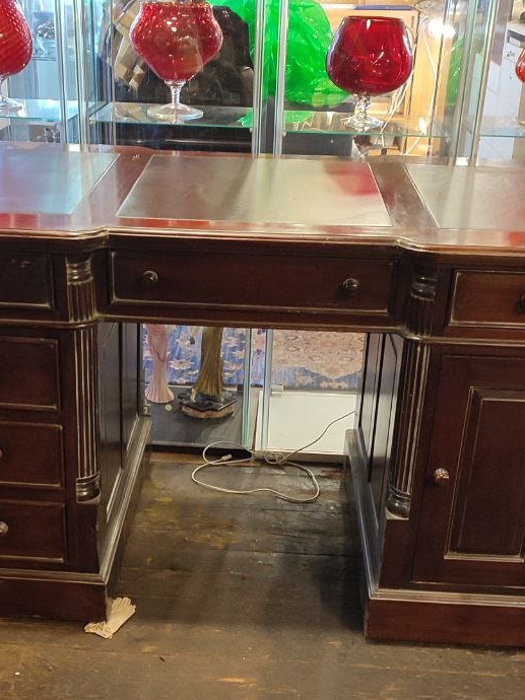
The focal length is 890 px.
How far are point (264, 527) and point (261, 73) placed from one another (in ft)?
3.62

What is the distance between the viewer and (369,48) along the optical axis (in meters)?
2.02

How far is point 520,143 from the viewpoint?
2329 millimetres

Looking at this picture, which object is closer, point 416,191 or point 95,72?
point 416,191

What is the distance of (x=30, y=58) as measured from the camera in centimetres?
224

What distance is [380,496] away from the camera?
191 centimetres

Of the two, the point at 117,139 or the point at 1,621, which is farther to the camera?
the point at 117,139

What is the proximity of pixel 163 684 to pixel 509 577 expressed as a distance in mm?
722

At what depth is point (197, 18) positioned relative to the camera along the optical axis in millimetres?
2071

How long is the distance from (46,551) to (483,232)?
3.48 ft

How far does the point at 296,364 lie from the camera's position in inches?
108

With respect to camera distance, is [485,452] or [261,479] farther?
[261,479]

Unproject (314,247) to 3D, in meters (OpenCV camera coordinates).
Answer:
(0.09, -0.18, 1.61)

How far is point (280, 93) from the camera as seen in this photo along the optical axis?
2.21 m

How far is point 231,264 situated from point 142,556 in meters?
0.81

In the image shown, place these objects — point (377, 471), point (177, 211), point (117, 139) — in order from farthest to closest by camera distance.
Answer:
point (117, 139)
point (377, 471)
point (177, 211)

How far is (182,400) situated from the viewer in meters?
2.66

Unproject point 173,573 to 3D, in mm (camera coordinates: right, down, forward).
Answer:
(-206, 515, 2017)

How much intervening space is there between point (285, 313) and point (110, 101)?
103 centimetres

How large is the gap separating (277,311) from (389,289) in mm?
207

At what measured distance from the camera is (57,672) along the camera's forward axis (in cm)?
170

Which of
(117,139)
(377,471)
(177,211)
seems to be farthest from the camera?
(117,139)

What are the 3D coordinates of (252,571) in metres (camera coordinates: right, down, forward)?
(-0.02, 0.51, 2.04)
